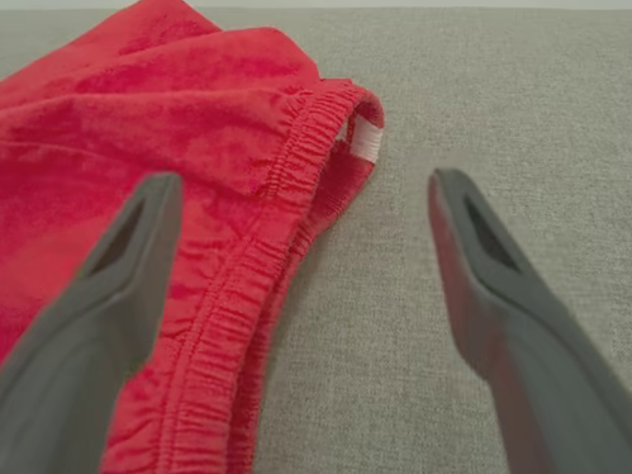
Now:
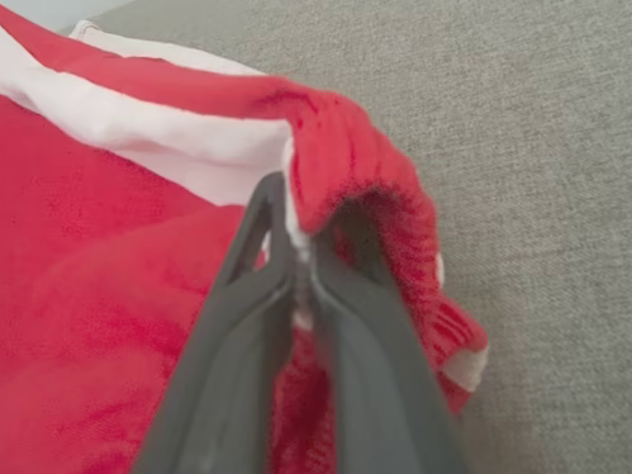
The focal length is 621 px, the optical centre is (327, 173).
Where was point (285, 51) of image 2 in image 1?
[345, 66]
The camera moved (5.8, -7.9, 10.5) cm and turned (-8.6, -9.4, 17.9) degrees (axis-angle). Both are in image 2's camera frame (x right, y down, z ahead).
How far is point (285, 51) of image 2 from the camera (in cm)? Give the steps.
Same point in image 1: (345, 66)
Lens distortion: small
Without the rotation = (345, 66) rotated by (8.6, 9.4, -17.9) degrees = (399, -51)
Parallax in x = 399 - 285 = 114 px
Pixels from centre = 399 - 327 = 72 px
Depth = (focal length * move right - pixels from centre * move ahead) / parallax = (621 * 5.8 - 72 * 10.5) / 114 = (3601.8 - 756) / 114 = 2845.8 / 114 = 25.0 cm
